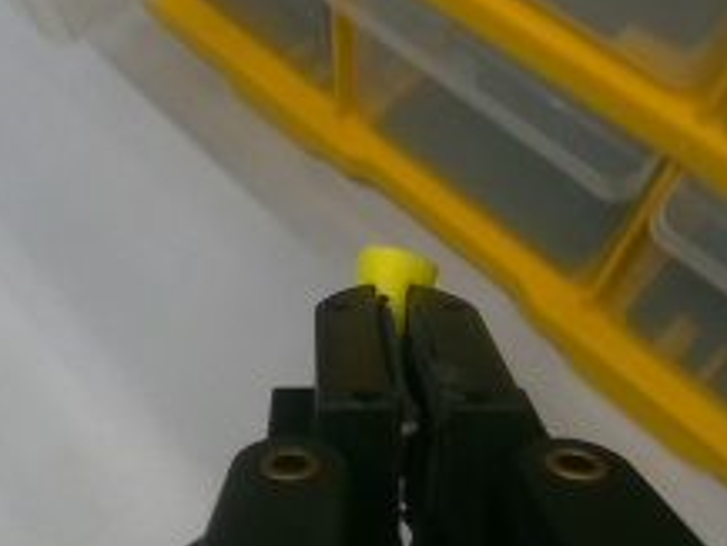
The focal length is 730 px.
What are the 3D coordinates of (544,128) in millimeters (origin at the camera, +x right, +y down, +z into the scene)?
(48, -38, 201)

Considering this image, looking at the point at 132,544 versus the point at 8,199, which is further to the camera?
the point at 8,199

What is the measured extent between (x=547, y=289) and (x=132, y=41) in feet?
0.760

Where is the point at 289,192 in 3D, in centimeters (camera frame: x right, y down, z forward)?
(-3.1, -3.4, 30.9)

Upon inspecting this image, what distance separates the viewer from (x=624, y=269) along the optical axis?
0.739 feet

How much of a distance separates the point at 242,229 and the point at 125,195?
55 mm

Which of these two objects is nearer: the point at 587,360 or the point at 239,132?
the point at 587,360

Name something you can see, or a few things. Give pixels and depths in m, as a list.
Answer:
- partly pulled-out drawer (477,75): 0.207 m
- small yellow plug (397,266): 0.119 m

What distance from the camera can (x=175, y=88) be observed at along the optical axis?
0.337 metres

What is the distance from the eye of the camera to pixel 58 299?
0.284 metres

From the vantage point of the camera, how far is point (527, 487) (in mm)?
68

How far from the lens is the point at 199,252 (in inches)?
11.59

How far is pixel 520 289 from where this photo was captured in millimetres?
264

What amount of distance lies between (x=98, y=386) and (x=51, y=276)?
5.5 centimetres

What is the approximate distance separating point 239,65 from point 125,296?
109mm

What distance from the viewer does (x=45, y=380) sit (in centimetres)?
26.7

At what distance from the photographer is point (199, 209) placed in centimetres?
30.5

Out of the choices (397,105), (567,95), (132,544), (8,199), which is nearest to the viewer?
(567,95)
